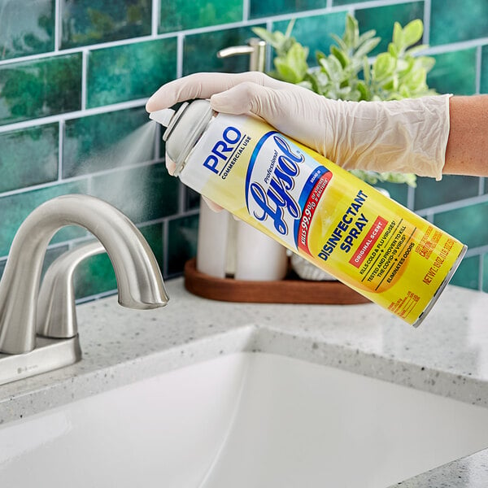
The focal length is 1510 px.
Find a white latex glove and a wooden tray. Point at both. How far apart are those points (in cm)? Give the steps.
White latex glove: at (328, 120), depth ≈ 108.2 cm
Wooden tray: at (269, 289), depth ≈ 130.6 cm
Difference in the image plane ≈ 13.3 cm
Depth difference = 130.6 - 108.2 = 22.4 cm
Straight-line distance = sqrt(difference in the image plane^2 + depth difference^2) = sqrt(13.3^2 + 22.4^2) = 26.1 cm
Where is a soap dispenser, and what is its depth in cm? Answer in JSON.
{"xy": [233, 233], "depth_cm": 129.9}
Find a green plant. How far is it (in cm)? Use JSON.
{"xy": [357, 69], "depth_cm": 133.7}
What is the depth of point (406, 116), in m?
1.10
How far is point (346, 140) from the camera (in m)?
1.09
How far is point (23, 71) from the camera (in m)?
1.19
